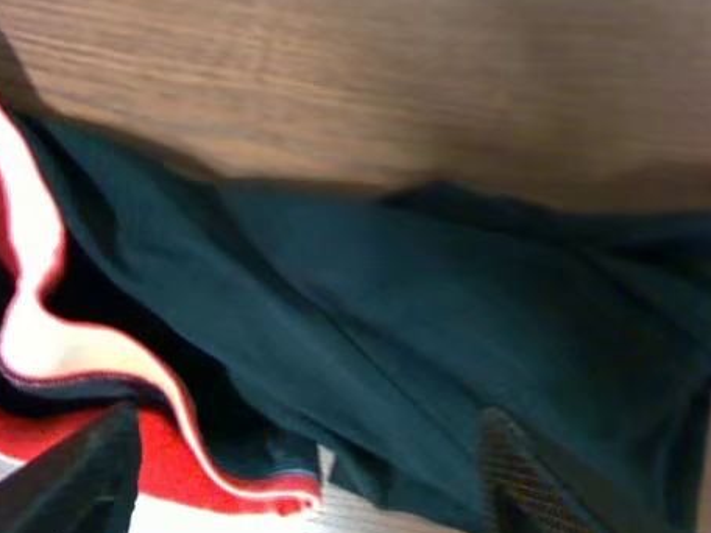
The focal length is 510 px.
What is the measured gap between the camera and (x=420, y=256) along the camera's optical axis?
22.9cm

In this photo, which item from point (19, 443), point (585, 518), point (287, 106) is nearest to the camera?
point (585, 518)

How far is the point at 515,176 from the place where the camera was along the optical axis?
0.28 m

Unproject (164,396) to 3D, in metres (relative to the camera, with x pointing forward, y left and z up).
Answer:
(0.220, 0.086, -0.058)

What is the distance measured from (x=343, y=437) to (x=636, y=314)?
139 millimetres

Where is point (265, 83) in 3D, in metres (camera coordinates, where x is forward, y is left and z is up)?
(0.271, 0.049, 0.100)

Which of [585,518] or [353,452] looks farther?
[353,452]

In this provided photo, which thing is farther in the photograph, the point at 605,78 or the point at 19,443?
the point at 605,78

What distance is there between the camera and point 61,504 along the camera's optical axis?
63 millimetres

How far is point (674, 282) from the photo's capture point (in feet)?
0.74

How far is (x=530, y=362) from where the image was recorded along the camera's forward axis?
22.1 cm

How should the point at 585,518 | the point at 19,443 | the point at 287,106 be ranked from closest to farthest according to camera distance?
1. the point at 585,518
2. the point at 19,443
3. the point at 287,106

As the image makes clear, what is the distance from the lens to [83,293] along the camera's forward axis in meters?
0.22

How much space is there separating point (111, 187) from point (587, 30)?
0.26 metres

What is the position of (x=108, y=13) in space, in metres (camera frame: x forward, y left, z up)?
(0.268, 0.138, 0.142)

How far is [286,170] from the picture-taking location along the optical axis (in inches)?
10.57

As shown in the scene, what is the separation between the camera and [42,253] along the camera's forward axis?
22.1cm

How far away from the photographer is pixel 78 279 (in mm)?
222

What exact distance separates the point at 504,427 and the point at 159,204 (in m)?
0.19

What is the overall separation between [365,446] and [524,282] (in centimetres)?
10.3

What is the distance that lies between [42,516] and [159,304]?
16.8 cm

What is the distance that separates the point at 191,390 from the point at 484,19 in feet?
0.81
